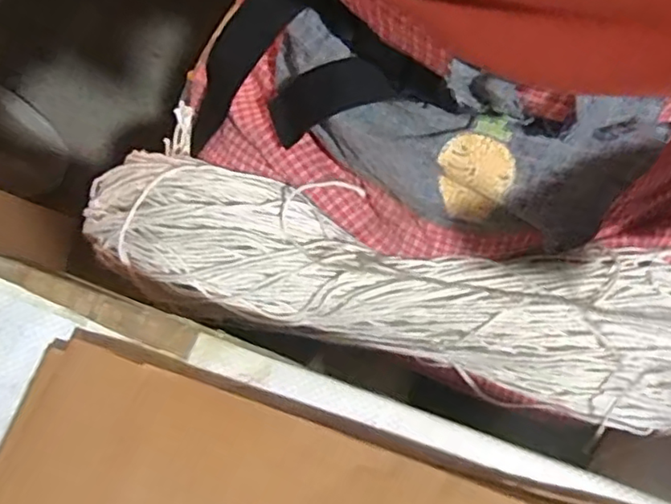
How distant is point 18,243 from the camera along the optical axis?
1.010 metres

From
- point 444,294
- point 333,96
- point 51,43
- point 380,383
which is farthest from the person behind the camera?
point 51,43

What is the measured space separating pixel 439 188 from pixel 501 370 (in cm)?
14.3

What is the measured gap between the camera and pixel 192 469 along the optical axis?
0.292 meters

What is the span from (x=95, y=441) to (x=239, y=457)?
72mm

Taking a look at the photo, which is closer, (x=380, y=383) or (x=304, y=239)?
(x=304, y=239)

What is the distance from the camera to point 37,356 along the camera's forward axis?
342 mm

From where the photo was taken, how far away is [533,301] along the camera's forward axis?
364 millimetres

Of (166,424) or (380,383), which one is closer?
(166,424)

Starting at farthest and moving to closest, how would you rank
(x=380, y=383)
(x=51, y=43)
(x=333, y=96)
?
(x=51, y=43)
(x=380, y=383)
(x=333, y=96)

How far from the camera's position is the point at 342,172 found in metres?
0.407

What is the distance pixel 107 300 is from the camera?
0.345 metres

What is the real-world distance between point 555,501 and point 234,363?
184 millimetres

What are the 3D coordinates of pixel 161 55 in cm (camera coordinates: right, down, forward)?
(-31.4, -35.8, 111.6)

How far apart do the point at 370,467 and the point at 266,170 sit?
227 mm

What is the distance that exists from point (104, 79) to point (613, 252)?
3.222 ft

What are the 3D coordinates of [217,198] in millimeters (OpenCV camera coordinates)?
(-80, -37, 413)

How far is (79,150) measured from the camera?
1.095 metres

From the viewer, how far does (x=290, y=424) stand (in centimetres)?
29.9

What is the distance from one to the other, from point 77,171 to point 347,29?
2.951 ft

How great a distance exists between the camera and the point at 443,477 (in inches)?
10.97

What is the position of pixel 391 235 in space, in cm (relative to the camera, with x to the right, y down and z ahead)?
(3.8, -1.0, 38.3)
